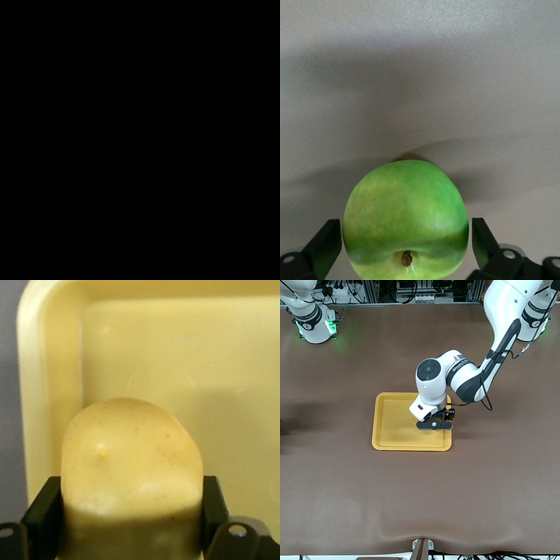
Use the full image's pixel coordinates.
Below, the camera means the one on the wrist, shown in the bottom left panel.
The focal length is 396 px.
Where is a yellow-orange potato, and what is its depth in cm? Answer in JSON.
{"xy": [127, 452], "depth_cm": 13.4}
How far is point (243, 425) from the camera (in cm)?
22.4
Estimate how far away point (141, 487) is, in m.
0.128
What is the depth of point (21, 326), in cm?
21.1
